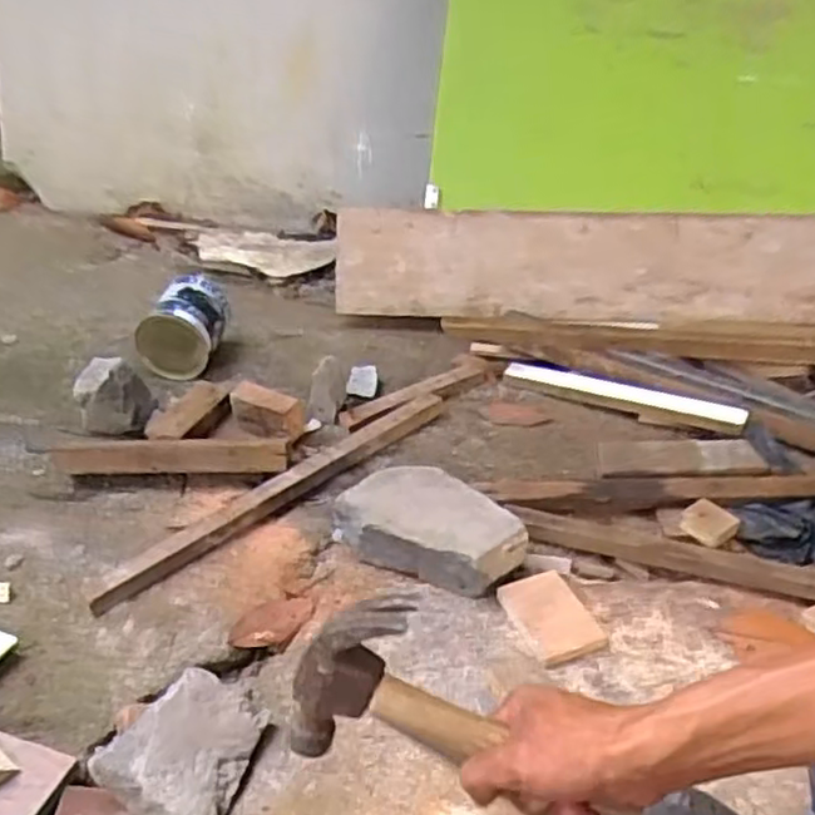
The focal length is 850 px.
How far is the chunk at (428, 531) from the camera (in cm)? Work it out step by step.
Opposite edges: (337, 496), (525, 559)
Physical size ≈ 23.4 cm
Size in the image = √((525 - 337)² + (559 - 496)²) = 198 px
Distance from the camera = focal length × physical size / size in the image = 850 × 23.4 / 198 = 100.5 cm
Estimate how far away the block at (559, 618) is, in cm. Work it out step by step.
Opposite edges: (527, 576), (575, 660)
Physical size ≈ 10.8 cm
Size in the image = √((575 - 527)² + (660 - 576)²) = 97 px
Distance from the camera = focal length × physical size / size in the image = 850 × 10.8 / 97 = 94.6 cm
